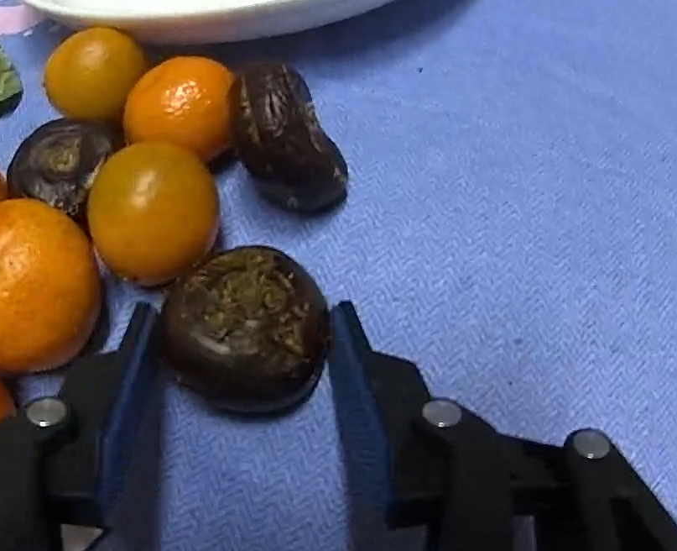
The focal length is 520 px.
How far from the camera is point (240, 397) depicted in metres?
0.111

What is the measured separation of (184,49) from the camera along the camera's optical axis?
0.601 ft

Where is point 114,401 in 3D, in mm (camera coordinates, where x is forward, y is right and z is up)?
(82, -38, -23)

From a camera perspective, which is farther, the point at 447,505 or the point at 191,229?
the point at 191,229

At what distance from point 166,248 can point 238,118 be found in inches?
1.50

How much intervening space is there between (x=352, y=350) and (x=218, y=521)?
53 millimetres

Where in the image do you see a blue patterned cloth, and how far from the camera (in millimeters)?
(577, 172), 155 millimeters

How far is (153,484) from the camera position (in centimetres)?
11.5

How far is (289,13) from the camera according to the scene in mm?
153

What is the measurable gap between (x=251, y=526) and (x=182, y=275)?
2.50 inches

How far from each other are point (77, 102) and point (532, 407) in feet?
0.535

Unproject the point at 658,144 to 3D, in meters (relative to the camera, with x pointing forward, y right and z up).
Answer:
(0.157, 0.118, 0.040)

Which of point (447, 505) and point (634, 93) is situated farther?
point (634, 93)

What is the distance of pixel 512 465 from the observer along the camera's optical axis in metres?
0.079

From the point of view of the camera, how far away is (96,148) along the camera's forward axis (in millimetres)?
139

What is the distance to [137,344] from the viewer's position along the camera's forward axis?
0.101m

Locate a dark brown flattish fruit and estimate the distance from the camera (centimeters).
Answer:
(246,327), 11.0 centimeters

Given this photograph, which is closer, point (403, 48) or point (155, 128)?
point (155, 128)

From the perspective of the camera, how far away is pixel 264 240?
0.147 m
